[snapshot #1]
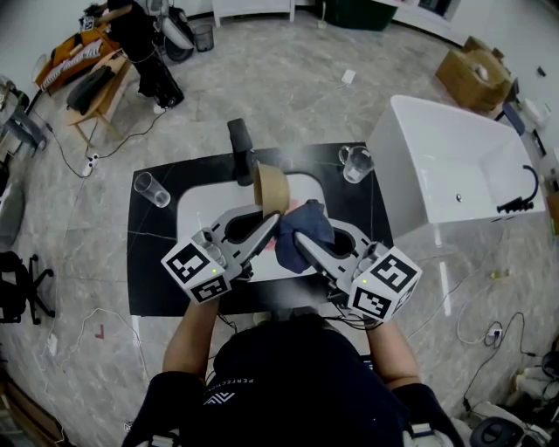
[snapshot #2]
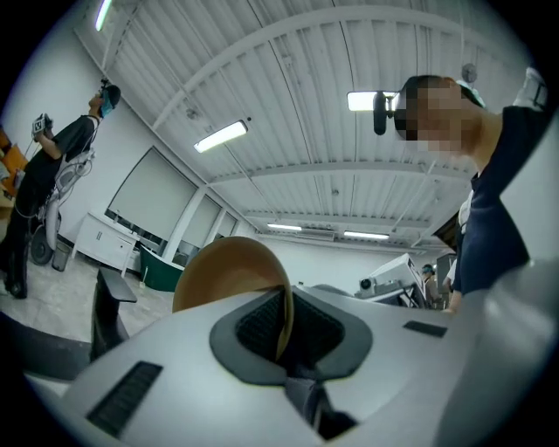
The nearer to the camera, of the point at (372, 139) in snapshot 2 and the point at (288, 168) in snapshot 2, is the point at (372, 139) in snapshot 2.
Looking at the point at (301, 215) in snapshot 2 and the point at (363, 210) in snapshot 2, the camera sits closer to the point at (363, 210) in snapshot 2.
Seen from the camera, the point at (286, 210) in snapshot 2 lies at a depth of 396 centimeters.
